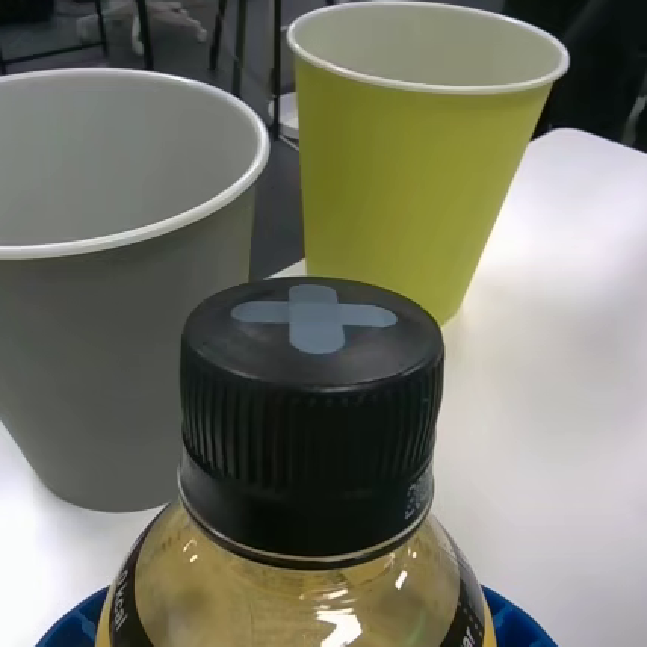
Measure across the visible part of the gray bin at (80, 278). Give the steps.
Actual span ~ 28.5 cm
Edges: (103, 70), (103, 510)
Apparent span = 510 - 70 = 440 px
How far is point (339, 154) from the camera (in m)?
0.434
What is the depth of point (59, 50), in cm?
289.1
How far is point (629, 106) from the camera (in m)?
1.311
